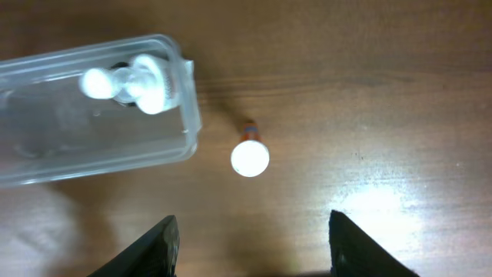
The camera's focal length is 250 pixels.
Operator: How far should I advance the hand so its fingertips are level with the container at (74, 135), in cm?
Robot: Something like 26.9 centimetres.
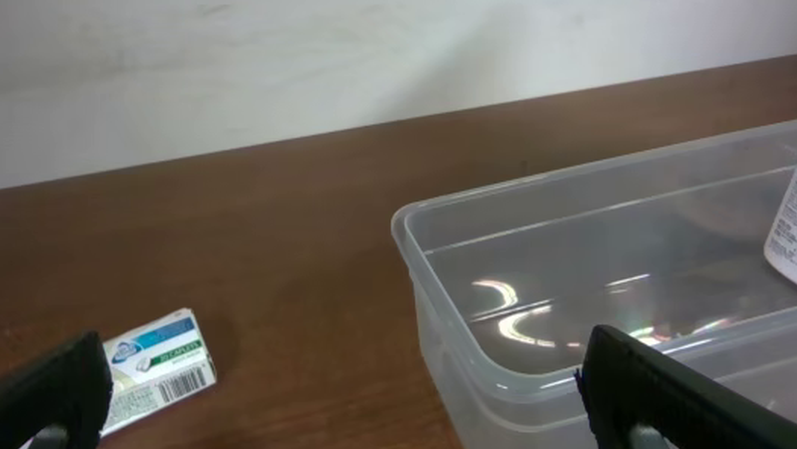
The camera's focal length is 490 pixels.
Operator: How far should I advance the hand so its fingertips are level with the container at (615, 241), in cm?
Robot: Something like 20.3 centimetres.
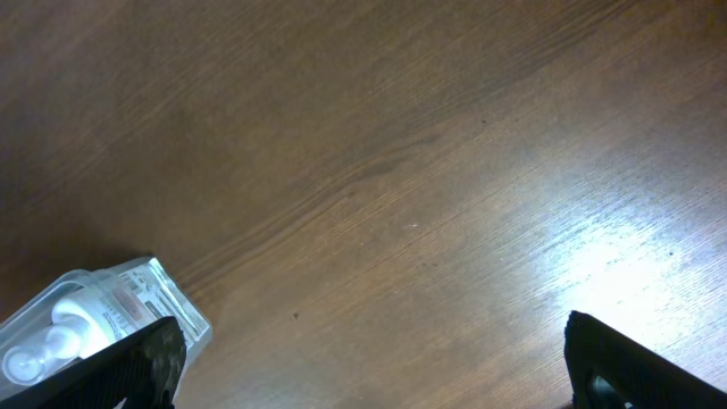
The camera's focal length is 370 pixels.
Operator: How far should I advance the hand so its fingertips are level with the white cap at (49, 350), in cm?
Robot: Something like 13.0 centimetres.
